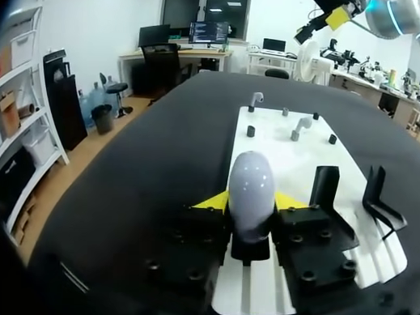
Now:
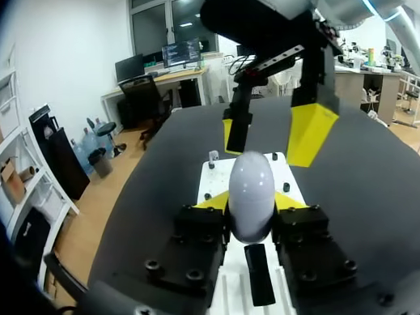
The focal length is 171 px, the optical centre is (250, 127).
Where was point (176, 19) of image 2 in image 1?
[209, 0]
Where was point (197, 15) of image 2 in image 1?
[231, 3]
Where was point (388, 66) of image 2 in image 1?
[405, 92]
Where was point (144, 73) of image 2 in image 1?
[168, 42]
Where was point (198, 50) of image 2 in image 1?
[226, 33]
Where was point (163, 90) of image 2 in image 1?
[183, 63]
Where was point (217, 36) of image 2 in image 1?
[247, 26]
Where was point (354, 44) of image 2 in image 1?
[377, 63]
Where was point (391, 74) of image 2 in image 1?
[407, 99]
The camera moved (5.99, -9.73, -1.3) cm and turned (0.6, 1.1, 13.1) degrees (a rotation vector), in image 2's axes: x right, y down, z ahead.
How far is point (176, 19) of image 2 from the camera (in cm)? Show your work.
Match in image 1: (209, 0)
Lens distortion: too large to triangulate
Depth by eye ≈ 228.5 cm
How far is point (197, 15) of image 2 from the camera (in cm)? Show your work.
Match in image 1: (231, 3)
Lens distortion: too large to triangulate
Depth by eye ≈ 229.7 cm
